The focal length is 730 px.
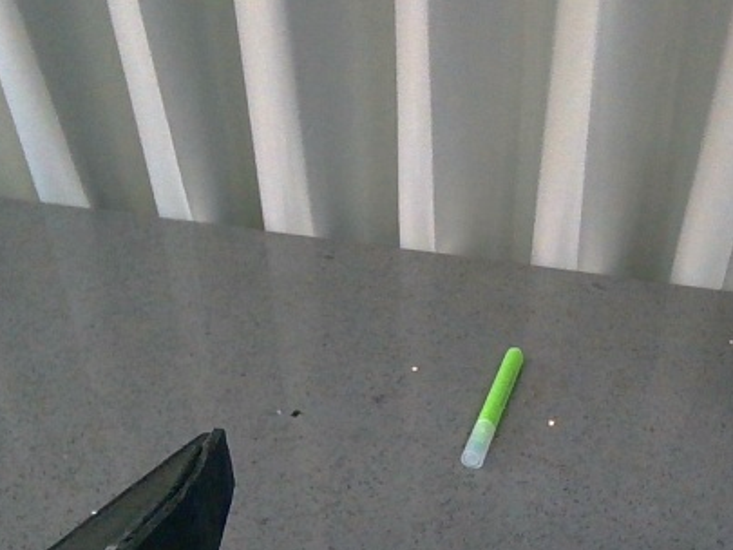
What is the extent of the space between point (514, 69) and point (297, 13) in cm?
20.7

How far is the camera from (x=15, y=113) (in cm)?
85.5

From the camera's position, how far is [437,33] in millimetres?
639

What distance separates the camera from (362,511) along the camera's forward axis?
453 mm

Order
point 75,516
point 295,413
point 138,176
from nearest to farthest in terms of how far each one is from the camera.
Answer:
point 75,516 → point 295,413 → point 138,176

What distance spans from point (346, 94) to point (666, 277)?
14.91 inches

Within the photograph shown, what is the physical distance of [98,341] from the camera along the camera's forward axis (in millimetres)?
637

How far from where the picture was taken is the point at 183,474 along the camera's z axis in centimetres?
8.8

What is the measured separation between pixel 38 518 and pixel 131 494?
436 mm

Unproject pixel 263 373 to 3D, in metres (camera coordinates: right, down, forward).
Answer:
(-0.081, 0.079, 0.585)

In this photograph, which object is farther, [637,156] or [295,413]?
[637,156]

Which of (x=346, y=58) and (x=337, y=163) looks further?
(x=337, y=163)

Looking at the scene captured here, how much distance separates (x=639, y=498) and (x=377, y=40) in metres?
0.475

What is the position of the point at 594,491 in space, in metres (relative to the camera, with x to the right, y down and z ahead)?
(0.150, 0.143, 0.456)

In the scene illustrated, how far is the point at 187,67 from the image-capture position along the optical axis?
30.38 inches

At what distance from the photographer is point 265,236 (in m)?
0.805

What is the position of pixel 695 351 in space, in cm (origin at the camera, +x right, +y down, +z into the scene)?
(28.2, 6.6, 58.9)

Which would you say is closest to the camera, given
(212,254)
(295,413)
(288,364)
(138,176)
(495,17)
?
(295,413)

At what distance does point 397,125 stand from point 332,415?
1.055 ft

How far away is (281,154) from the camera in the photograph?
29.94 inches

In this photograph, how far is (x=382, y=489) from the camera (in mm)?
468

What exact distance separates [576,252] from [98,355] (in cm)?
44.3

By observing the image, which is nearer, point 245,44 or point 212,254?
point 245,44
